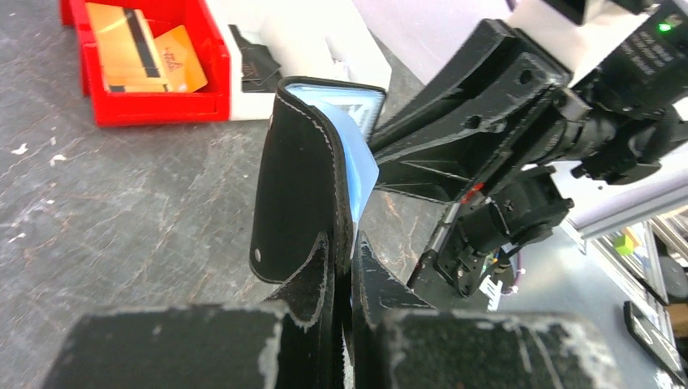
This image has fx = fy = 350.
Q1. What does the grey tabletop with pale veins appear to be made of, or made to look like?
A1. Marble or dark stone

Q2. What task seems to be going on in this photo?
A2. A gripper seems to be holding up a thin black and blue item, perhaps to sort it into a container.

Q3. Is pixel (x=152, y=120) or pixel (x=457, y=307) the nearer one?
A3. Pixel (x=152, y=120).

Q4. depth of the red bin at (x=153, y=109)
A4. 32.1 centimetres.

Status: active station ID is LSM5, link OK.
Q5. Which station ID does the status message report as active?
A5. The active station ID is LSM5.

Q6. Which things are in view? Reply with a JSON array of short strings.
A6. ["red bin", "orange items in the bin", "white bin", "black and blue item in the gripper", "black gripper fingers", "another black robot arm", "grey veined tabletop"]

Q7. Can you tell me which is farther away, pixel (x=22, y=276) or the spot at (x=175, y=61)?
A7. The spot at (x=175, y=61).

